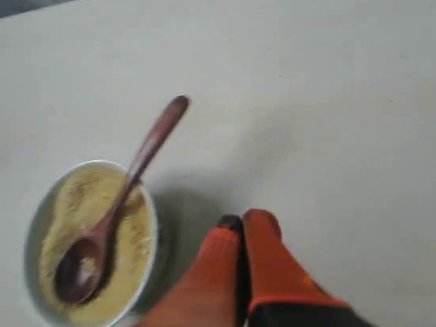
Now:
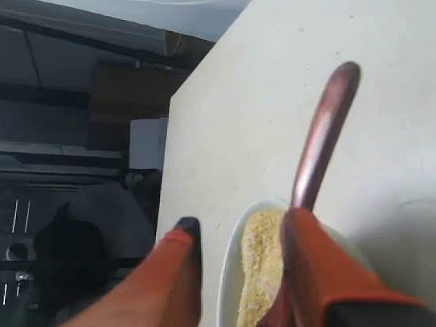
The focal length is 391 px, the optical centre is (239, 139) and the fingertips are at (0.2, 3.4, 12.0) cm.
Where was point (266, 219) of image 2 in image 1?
[93, 174]
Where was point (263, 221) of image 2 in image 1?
[89, 176]
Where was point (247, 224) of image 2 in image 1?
[70, 178]
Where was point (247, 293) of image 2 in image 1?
[58, 227]
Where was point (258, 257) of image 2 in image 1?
[76, 201]
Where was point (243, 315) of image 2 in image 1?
[51, 242]
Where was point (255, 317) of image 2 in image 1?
[66, 242]
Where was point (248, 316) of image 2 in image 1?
[57, 242]
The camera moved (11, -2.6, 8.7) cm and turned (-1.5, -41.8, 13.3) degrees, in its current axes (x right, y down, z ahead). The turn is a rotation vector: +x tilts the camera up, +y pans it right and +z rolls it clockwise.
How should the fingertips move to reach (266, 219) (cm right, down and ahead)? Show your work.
Same point in image 1: (93, 174)
Lens distortion: small
With the camera's turn undone = (93, 174) rotated by (1.5, 41.8, -13.3) degrees = (400, 162)
Disparity in x = 400 - 266 = 134 px
Pixels from centre = 400 - 239 = 161 px
Depth = (focal length · move right - pixels from centre · move ahead) / disparity = (391 · 11 - 161 · 8.7) / 134 = (4301 - 1400.7) / 134 = 2900.3 / 134 = 21.6 cm
Right of the camera = (x - centre x) · depth / focal length = (266 - 239) · 21.6 / 391 = 1.5 cm
Down from the camera = (y - centre y) · depth / focal length = (219 - 139) · 21.6 / 391 = 4.4 cm
Offset = (right, down, depth) - fingertips = (1.5, 4.4, 21.6) - (0.2, 3.4, 12.0) = (1.3, 1.0, 9.6) cm
Would the fingertips close on that exact spot? no
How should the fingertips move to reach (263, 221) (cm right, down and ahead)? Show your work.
Same point in image 1: (89, 176)
Lens distortion: small
With the camera's turn undone = (89, 176) rotated by (1.5, 41.8, -13.3) degrees = (397, 165)
Disparity in x = 397 - 263 = 134 px
Pixels from centre = 397 - 239 = 158 px
Depth = (focal length · move right - pixels from centre · move ahead) / disparity = (391 · 11 - 158 · 8.7) / 134 = (4301 - 1374.6) / 134 = 2926.4 / 134 = 21.8 cm
Right of the camera = (x - centre x) · depth / focal length = (263 - 239) · 21.8 / 391 = 1.3 cm
Down from the camera = (y - centre y) · depth / focal length = (221 - 139) · 21.8 / 391 = 4.6 cm
Offset = (right, down, depth) - fingertips = (1.3, 4.6, 21.8) - (0.2, 3.4, 12.0) = (1.1, 1.2, 9.8) cm
Would the fingertips close on that exact spot? no
